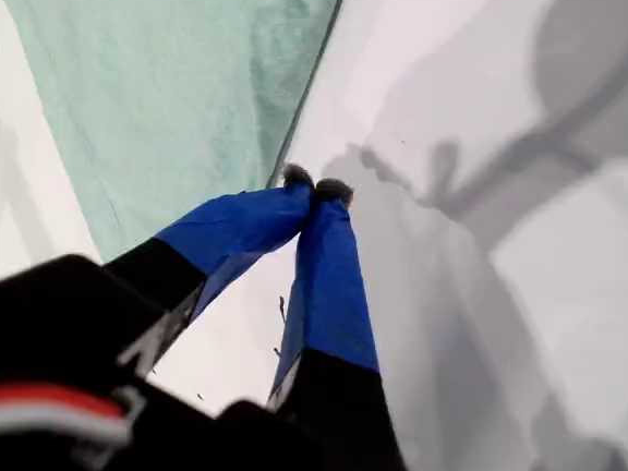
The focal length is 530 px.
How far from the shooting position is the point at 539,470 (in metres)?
0.18

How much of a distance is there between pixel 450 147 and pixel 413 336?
0.231 ft

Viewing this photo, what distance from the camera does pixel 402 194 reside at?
0.19 meters

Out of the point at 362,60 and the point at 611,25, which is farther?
the point at 362,60

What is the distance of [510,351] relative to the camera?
0.575 ft

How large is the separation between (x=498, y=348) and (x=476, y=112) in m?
0.08

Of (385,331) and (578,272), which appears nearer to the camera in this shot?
(578,272)

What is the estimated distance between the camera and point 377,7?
187 millimetres

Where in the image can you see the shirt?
(180,93)

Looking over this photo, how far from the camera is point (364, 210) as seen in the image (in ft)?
0.68

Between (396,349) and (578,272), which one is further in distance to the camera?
(396,349)

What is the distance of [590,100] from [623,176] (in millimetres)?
22

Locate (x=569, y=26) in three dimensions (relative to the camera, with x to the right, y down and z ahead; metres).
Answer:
(0.069, -0.057, 0.148)

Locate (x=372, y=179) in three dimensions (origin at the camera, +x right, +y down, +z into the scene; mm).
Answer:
(22, -21, 201)

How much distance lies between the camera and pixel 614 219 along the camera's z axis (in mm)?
149

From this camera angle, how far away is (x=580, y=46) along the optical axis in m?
0.15

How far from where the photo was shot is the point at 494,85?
0.542 feet

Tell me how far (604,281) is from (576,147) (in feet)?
0.13
